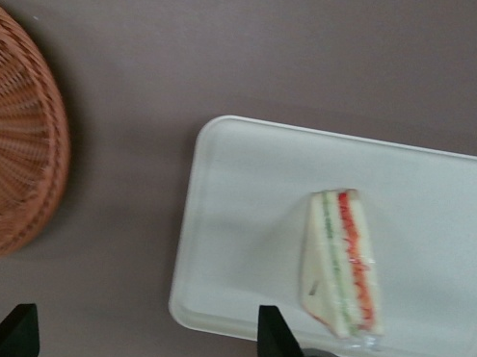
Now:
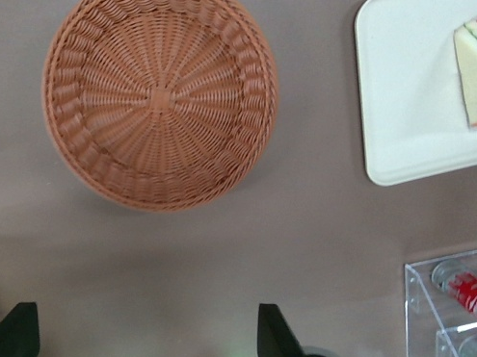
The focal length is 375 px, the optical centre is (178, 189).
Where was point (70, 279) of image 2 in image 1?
out of view
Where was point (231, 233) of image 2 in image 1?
[7, 302]
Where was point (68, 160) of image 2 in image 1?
out of view
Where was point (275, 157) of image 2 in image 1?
[74, 243]
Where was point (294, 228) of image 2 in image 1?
[77, 327]
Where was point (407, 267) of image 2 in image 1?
out of view
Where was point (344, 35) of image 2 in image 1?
[186, 144]
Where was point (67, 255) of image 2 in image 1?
out of view
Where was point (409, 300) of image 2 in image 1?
out of view
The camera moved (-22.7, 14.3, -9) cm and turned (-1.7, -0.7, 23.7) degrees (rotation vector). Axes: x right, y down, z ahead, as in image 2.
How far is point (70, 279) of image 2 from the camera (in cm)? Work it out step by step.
In image 1: out of view, so can't triangulate
Depth by eye: about 61.1 cm
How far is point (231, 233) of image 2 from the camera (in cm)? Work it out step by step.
In image 1: (7, 302)
Lens distortion: small
With the camera's turn undone = (7, 302) rotated by (1.7, 0.7, -23.7) degrees = (71, 347)
Shift in x = 71 - 231 = -160 px
Pixels from centre = 71 - 178 = -107 px
Depth = (focal length * move right - pixels from centre * move ahead) / shift = (375 * (-22.7) - (-107) * (-9)) / (-160) = (-8512.5 - 963) / (-160) = -9475.5 / (-160) = 59.2 cm
